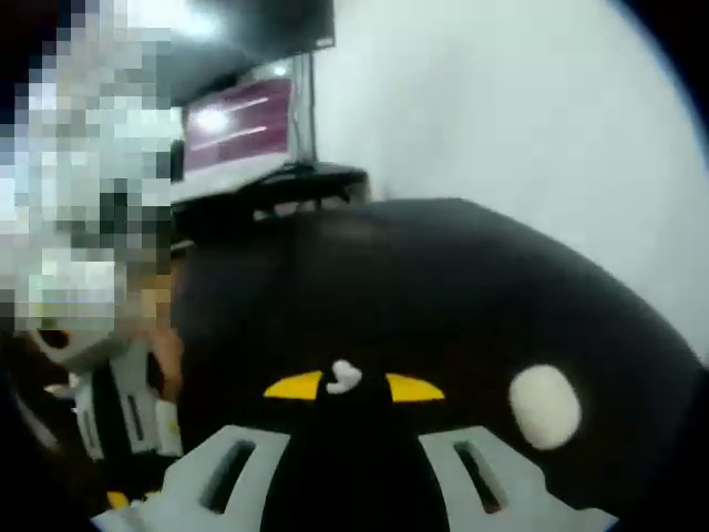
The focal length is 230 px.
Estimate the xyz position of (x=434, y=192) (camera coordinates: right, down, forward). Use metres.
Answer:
(0.267, -0.250, 0.722)

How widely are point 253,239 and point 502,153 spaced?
576 mm

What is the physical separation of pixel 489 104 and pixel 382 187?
0.648 meters

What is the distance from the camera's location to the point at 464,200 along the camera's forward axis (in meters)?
0.600

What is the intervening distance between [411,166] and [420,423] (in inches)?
33.76

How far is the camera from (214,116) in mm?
451

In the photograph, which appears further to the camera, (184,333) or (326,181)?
(326,181)

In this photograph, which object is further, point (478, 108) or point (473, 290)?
point (478, 108)

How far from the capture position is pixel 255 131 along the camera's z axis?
1.477 feet

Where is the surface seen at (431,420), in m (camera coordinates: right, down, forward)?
(0.026, 0.052, 0.064)

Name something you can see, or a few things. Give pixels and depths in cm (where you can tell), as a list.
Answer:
- loose white earphone (343, 377): 14.5 cm
- closed oval case (544, 406)
- black table (421, 276): 25.9 cm

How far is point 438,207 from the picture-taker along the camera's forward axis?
51.5 centimetres

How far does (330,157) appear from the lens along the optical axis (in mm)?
1566

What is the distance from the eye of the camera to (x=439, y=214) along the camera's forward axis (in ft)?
1.542

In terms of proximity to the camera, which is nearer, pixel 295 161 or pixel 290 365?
pixel 290 365

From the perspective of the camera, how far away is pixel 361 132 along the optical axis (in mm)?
1021

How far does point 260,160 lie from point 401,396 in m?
0.525

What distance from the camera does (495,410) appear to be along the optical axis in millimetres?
112
